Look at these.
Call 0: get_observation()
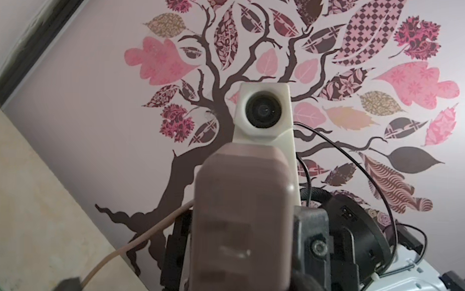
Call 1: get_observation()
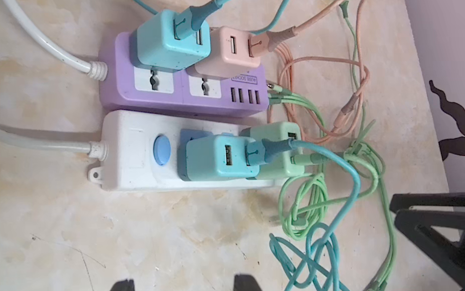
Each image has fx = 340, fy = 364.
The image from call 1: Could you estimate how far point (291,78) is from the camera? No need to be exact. Approximately 41cm
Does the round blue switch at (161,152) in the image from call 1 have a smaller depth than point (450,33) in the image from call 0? Yes
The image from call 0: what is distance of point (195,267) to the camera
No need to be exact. Approximately 10cm
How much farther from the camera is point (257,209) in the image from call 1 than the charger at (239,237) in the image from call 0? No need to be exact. 25cm
